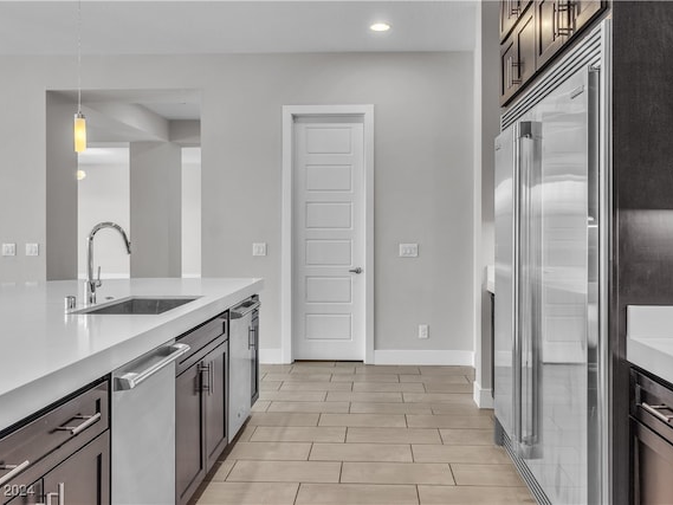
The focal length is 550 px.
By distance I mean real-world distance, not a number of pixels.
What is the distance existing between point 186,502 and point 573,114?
6.65ft

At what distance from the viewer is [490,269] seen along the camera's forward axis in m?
3.67

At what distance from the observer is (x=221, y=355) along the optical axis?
2.75 metres

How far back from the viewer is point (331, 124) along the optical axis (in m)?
5.11

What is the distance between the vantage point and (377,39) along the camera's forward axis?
4651 millimetres

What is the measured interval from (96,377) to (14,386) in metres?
0.34

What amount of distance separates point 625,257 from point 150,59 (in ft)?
15.4

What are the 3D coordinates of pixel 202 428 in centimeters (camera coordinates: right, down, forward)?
(-58, 77, 239)

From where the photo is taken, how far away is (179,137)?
319 inches

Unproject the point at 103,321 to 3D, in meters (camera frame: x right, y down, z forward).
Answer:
(-0.79, 0.23, 1.87)

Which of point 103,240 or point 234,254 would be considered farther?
point 103,240

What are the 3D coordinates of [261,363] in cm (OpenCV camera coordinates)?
(-69, 104, 510)

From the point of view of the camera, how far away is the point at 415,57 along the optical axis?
4948 mm

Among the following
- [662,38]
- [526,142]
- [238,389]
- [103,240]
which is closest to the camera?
[662,38]

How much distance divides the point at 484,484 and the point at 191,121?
22.4ft

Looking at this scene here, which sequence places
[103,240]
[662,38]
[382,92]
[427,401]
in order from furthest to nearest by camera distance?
[103,240]
[382,92]
[427,401]
[662,38]

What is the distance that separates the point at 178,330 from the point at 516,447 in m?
1.56

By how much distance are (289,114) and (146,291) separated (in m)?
2.57

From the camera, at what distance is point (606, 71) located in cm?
166

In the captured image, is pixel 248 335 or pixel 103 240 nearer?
pixel 248 335

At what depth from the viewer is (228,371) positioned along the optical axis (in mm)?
2874

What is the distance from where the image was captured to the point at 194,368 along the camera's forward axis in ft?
7.53

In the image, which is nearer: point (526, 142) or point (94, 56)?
point (526, 142)
